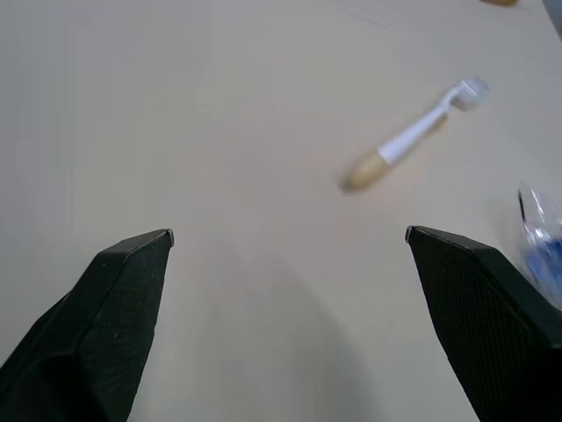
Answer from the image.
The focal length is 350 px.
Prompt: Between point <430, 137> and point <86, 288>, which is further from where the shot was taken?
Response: point <430, 137>

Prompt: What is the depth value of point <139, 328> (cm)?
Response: 7.5

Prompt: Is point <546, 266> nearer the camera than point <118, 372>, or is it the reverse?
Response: point <118, 372>

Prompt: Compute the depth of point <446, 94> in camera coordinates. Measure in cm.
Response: 29.1

